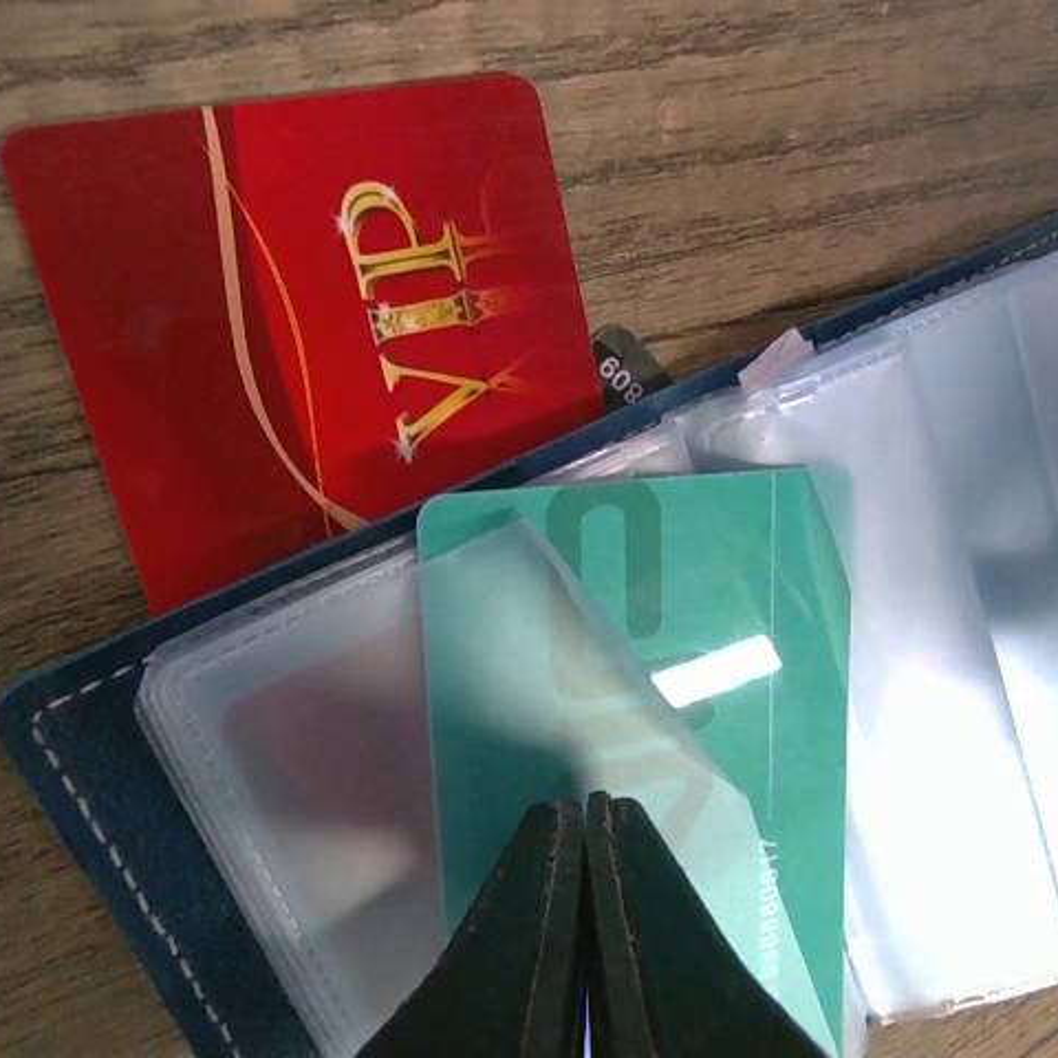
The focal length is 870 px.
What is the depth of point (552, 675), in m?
0.096
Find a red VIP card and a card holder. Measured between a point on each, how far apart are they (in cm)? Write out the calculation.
Red VIP card: pixel (314, 296), depth ≈ 9.1 cm
Card holder: pixel (69, 728), depth ≈ 8.4 cm
Offset in the image plane ≈ 4.9 cm
Depth offset = 9.1 − 8.4 = 0.7 cm
Straight-line distance = √(offset in the image plane² + depth offset²) = √(4.9² + 0.7²) = 4.9 cm
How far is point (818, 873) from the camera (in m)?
0.112
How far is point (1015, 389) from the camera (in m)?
0.121
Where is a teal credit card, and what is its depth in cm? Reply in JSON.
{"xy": [715, 571], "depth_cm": 10.2}
